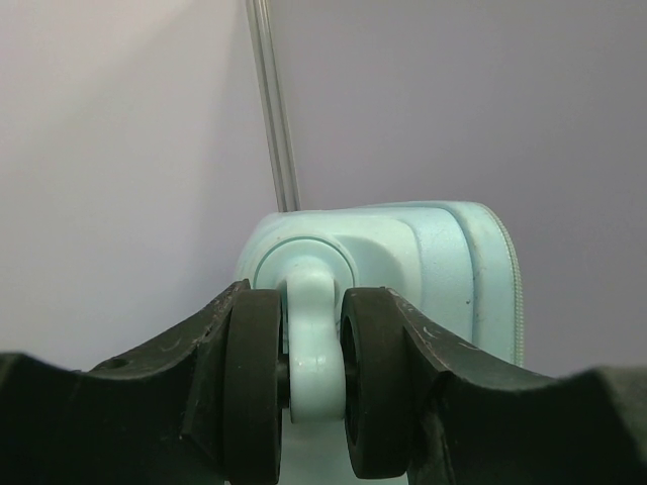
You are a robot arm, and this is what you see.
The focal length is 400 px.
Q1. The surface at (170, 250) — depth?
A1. 51.8cm.

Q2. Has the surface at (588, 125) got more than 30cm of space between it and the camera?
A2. Yes.

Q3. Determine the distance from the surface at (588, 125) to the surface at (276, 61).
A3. 47.8cm.

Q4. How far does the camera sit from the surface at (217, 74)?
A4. 58.5cm.

